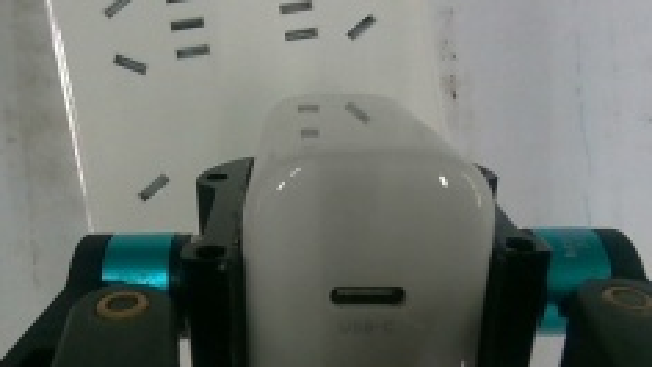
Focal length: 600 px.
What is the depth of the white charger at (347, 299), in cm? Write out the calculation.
Physical size: about 3.3 cm
Edges: (247, 299), (482, 299)
Size in the image = 482 - 247 = 235 px
Distance = focal length * physical size / size in the image = 600 * 3.3 / 235 = 8.4 cm
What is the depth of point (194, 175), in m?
0.138
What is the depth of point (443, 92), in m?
0.172
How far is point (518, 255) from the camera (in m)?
0.084
